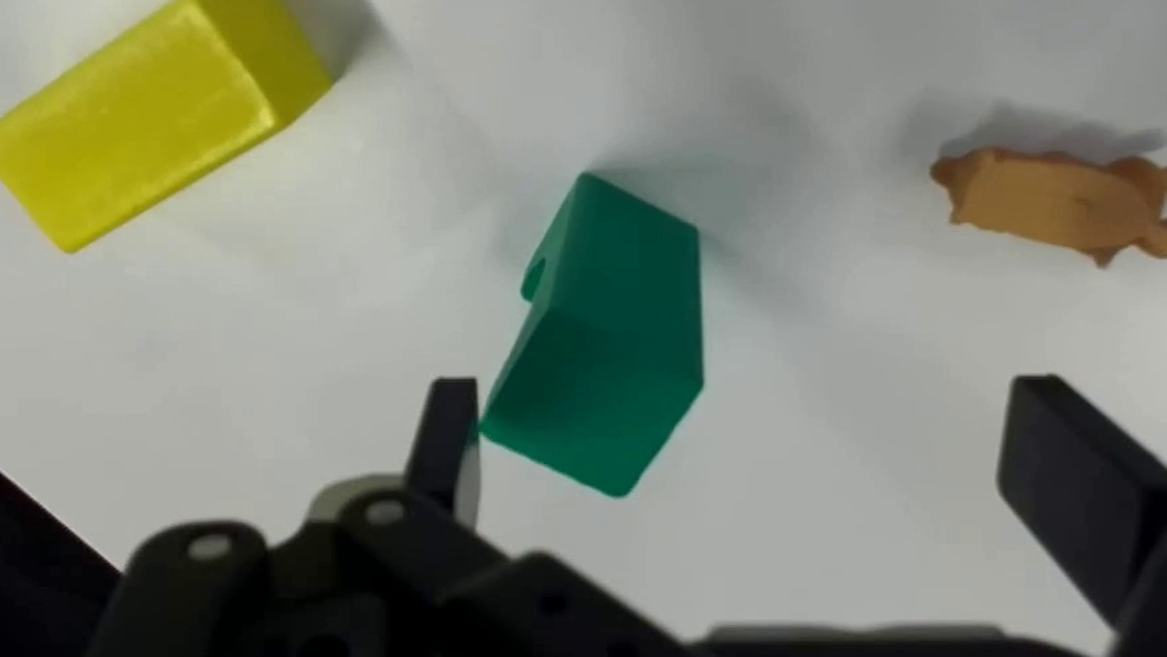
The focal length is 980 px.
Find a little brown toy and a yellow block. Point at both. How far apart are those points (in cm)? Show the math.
Little brown toy: pixel (1044, 197), depth ≈ 18.8 cm
Yellow block: pixel (205, 79), depth ≈ 17.9 cm
Offset in the image plane ≈ 15.9 cm
Depth offset = 18.8 - 17.9 = 0.9 cm
Total distance = √(offset in the image plane² + depth offset²) = √(15.9² + 0.9²) = 15.9 cm
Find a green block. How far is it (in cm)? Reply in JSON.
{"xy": [598, 388], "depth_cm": 16.5}
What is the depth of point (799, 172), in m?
0.206
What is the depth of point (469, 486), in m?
0.137
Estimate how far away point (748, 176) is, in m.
0.208
